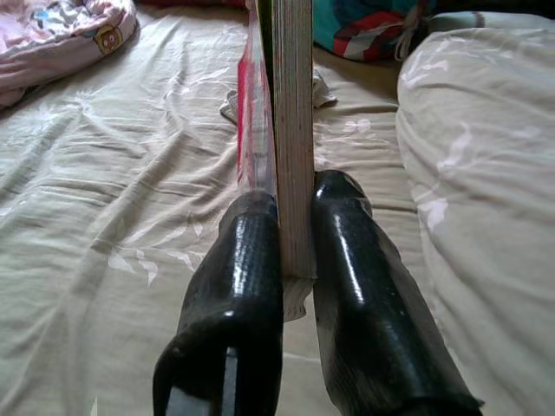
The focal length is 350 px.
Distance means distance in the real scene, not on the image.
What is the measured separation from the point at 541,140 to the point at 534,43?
188mm

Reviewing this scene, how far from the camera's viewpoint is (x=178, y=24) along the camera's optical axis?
0.812 m

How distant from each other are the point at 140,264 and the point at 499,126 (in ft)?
1.312

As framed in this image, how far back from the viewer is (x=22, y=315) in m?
0.340

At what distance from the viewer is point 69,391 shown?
0.289 metres

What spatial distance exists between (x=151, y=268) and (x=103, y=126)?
0.311m

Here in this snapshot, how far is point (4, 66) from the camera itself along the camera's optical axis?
0.608m

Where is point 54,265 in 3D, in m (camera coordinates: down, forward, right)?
(0.066, 0.380, -0.243)

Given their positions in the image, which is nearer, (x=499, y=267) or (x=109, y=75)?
(x=499, y=267)

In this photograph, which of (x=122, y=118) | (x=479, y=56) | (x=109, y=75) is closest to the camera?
(x=479, y=56)

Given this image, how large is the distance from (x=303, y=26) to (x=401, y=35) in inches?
23.21

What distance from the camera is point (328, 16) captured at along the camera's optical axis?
588 mm

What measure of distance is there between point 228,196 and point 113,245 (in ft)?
0.481

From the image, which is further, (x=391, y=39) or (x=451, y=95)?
(x=391, y=39)

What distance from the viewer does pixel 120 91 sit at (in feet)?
2.096

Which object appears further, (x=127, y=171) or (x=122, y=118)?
(x=122, y=118)

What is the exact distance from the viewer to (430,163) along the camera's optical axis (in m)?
0.369

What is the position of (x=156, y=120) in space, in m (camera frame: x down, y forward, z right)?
(-0.139, 0.567, -0.195)

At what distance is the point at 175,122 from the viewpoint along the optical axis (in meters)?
0.556

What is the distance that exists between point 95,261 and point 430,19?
67.2cm

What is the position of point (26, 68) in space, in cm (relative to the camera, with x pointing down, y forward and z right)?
(-24.8, 62.4, -45.0)

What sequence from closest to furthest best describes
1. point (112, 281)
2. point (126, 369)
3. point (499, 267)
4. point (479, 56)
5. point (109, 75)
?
1. point (499, 267)
2. point (126, 369)
3. point (112, 281)
4. point (479, 56)
5. point (109, 75)

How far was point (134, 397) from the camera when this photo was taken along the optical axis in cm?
28.3
